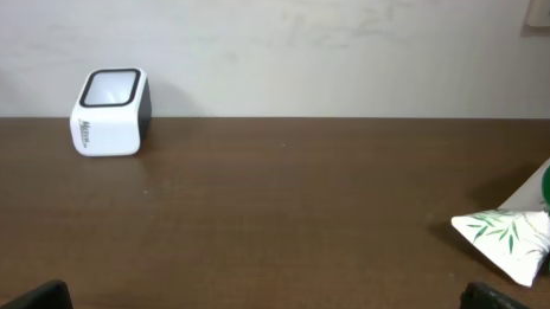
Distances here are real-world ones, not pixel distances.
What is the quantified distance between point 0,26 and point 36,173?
0.272 m

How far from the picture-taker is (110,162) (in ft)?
1.651

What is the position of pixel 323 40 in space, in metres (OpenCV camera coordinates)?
(0.071, -0.170, 0.581)

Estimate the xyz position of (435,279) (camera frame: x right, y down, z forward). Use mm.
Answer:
(135, 106, 325)

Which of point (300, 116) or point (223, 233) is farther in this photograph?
point (300, 116)

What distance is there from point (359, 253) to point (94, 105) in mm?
388

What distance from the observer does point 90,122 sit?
19.47 inches

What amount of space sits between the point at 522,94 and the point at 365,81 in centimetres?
24.3

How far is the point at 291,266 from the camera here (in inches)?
13.31

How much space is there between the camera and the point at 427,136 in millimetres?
568

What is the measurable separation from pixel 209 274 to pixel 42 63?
1.604ft

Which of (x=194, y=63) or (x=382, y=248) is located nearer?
(x=382, y=248)

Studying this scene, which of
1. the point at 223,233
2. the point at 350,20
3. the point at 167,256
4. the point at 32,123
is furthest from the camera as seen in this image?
the point at 32,123

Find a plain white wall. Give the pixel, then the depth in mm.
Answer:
[360, 21], 567 mm

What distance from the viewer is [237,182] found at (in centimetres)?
46.1

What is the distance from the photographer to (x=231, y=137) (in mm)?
567

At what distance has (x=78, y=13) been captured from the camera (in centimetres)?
56.9

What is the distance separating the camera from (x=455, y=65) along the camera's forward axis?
1.945 ft
